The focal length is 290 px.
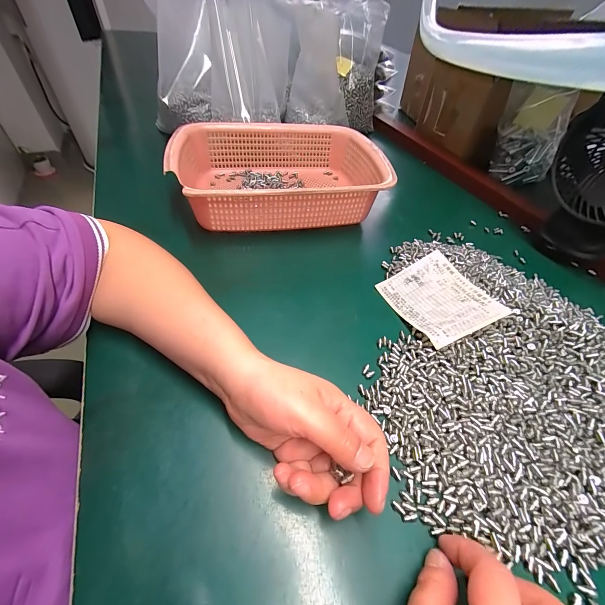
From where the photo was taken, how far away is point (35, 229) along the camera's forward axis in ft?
0.726

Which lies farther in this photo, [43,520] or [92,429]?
[92,429]

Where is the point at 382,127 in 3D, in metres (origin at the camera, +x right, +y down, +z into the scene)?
(0.194, -0.422, 0.710)

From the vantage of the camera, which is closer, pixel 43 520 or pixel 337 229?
pixel 43 520

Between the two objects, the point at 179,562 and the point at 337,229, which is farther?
the point at 337,229

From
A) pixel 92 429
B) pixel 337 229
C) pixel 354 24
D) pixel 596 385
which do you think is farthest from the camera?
pixel 354 24

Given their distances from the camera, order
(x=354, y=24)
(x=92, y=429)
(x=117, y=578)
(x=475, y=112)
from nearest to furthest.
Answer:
(x=117, y=578) < (x=92, y=429) < (x=475, y=112) < (x=354, y=24)

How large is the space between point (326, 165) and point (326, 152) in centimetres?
2.4

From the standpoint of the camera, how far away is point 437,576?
173mm

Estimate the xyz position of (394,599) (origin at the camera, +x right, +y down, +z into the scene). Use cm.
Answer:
(5.6, 18.1, 18.0)

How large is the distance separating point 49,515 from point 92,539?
3.4 centimetres

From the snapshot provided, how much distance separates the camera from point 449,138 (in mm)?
584

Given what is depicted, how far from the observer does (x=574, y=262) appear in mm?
411

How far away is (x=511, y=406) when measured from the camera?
10.15 inches

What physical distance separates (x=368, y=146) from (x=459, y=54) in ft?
0.978

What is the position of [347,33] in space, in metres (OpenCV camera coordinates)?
(0.095, -0.576, 0.630)

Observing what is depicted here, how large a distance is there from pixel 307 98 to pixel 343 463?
62.7 centimetres

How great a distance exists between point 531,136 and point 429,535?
2.046 feet

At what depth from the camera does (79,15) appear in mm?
1764

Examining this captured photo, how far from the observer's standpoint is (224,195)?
0.341 m

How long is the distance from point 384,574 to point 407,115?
0.944 metres

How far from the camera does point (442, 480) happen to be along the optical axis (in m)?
0.220

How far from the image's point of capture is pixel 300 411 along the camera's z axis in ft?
0.598
